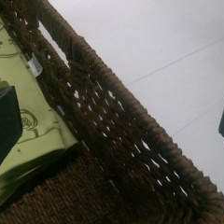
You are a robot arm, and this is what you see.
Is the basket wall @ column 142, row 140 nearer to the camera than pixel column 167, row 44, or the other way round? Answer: the basket wall @ column 142, row 140
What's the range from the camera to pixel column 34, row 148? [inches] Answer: 6.8 inches
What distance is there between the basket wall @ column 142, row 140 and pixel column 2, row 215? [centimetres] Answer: 14.7 centimetres
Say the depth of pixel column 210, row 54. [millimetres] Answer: 352 millimetres
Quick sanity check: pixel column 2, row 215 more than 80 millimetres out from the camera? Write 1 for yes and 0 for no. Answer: 1
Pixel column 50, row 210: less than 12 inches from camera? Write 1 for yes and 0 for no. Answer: 1
